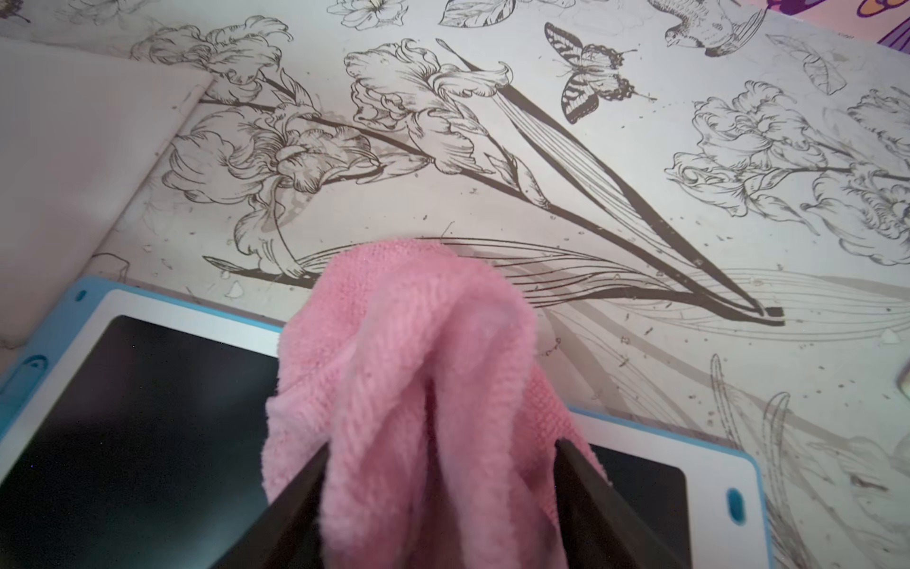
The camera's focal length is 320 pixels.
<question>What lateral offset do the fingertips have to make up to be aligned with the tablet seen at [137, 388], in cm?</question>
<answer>12.2 cm left</answer>
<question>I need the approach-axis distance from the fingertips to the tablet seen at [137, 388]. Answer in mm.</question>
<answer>around 30 mm</answer>
